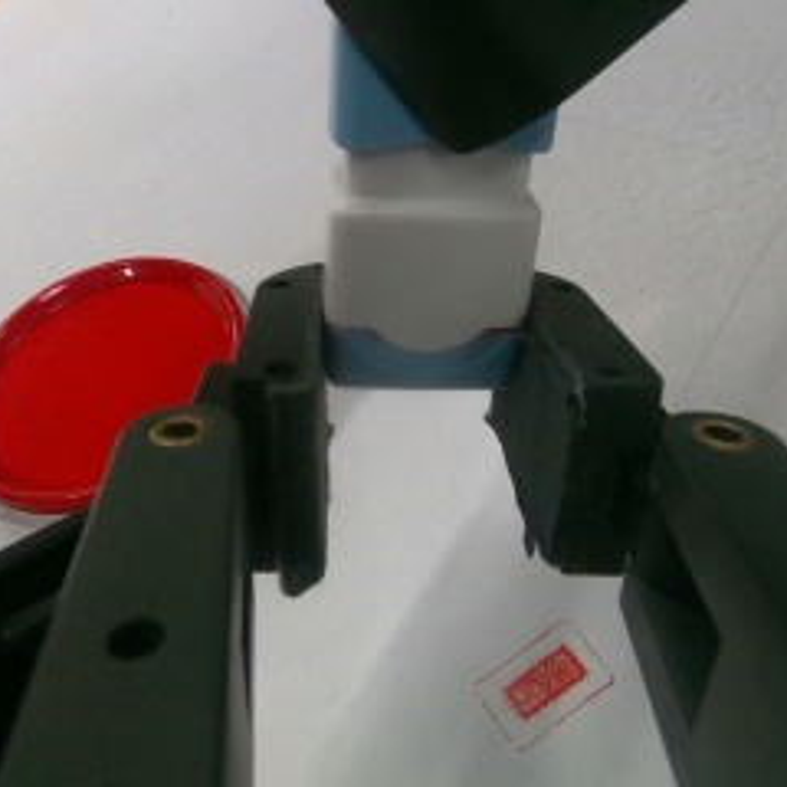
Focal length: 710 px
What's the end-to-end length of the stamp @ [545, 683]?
2.2 cm
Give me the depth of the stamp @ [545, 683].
12.8 cm
